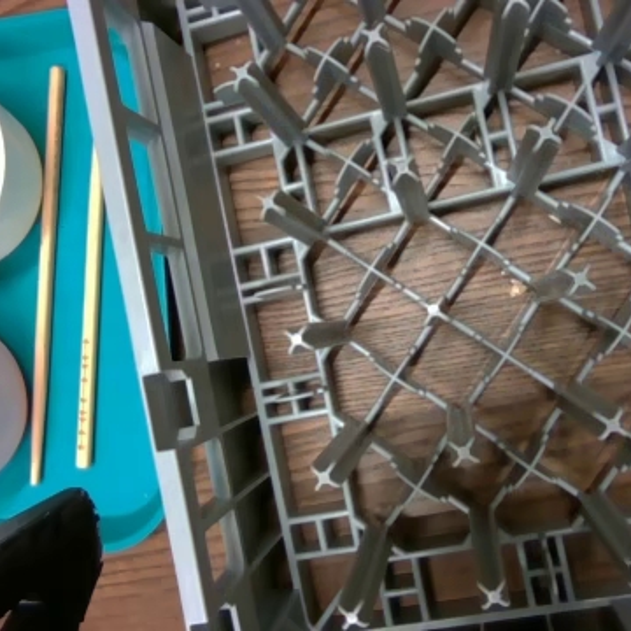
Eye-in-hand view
Input: Where would you grab the rack at (x=190, y=263), its right or left side, to pull it out toward the nearest side edge of the image?
Output: Left.
Input: If you stood in front of the camera facing into its lens, which hand would be on the side of the rack at (x=190, y=263): right or left?
Output: Right.
